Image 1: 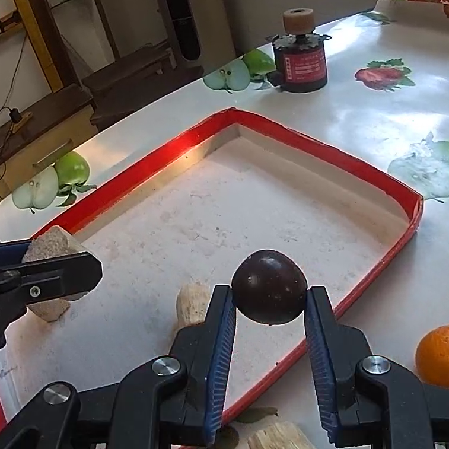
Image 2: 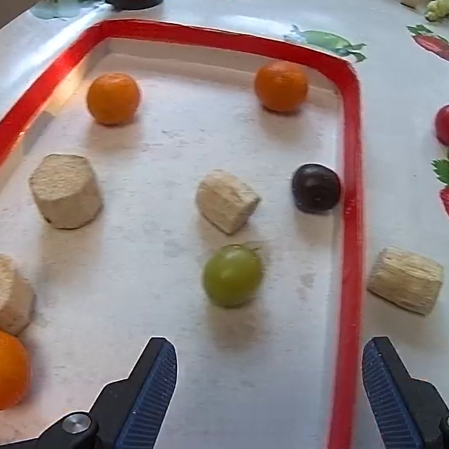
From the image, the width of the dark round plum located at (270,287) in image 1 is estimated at 2.5 cm.
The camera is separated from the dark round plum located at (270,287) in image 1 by 11.2 cm.
